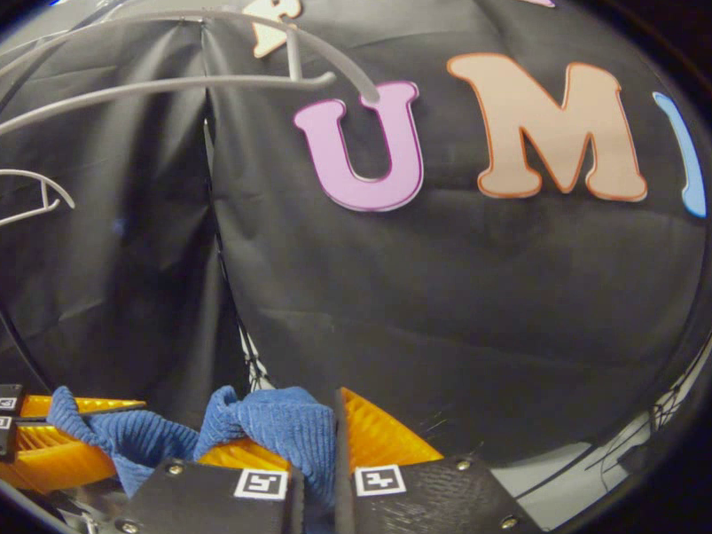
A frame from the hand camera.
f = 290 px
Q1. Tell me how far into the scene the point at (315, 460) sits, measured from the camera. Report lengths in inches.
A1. 3.2 in

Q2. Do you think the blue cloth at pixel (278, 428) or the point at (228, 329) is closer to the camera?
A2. the blue cloth at pixel (278, 428)

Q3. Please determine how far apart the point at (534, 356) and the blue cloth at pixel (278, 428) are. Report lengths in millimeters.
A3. 576 mm

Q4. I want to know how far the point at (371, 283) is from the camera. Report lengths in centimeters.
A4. 60.2 cm

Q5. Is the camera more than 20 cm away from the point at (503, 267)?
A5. yes

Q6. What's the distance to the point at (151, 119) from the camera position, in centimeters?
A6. 50.2 cm

